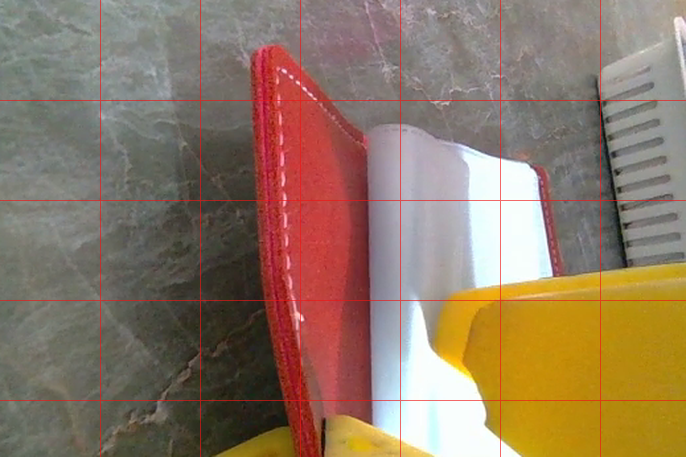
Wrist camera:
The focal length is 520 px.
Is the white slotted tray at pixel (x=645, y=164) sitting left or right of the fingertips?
Right.
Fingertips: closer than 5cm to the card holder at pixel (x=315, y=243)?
Yes.
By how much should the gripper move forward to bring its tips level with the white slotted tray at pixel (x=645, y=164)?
19.0cm.
